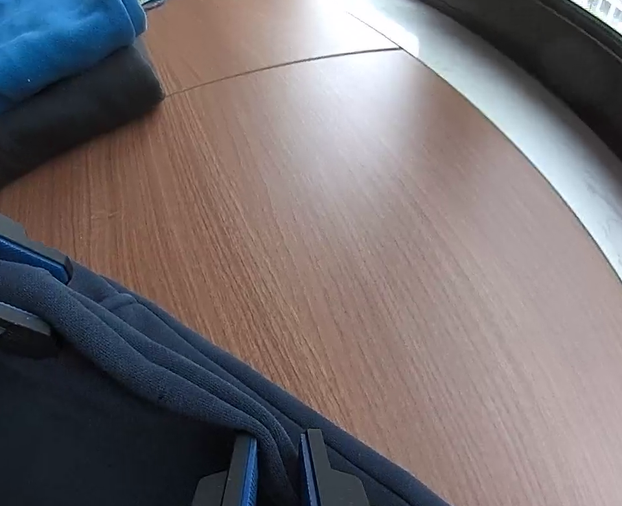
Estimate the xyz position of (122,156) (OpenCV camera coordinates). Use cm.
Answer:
(-13.2, -7.5, 26.1)

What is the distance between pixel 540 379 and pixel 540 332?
0.03 m

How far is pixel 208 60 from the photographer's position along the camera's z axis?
13.28 inches

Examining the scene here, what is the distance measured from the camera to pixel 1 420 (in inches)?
5.17

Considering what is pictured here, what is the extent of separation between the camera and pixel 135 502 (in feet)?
0.42

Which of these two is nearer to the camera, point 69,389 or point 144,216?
point 69,389

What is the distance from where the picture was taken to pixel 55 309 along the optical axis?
0.386 ft

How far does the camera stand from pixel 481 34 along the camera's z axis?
38.5 centimetres

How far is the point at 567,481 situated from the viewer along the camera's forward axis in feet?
0.48

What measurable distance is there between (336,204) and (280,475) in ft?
0.51

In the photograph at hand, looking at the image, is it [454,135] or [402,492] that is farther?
[454,135]

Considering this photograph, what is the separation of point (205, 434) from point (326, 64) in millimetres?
309

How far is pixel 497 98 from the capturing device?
31.6 centimetres

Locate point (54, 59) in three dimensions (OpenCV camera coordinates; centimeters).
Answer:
(-16.5, -14.2, 20.8)

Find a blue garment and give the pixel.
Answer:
[32,42]

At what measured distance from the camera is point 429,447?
0.514 ft

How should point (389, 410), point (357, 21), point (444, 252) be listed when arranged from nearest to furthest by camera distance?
point (389, 410) < point (444, 252) < point (357, 21)

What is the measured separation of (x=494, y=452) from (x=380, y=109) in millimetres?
242
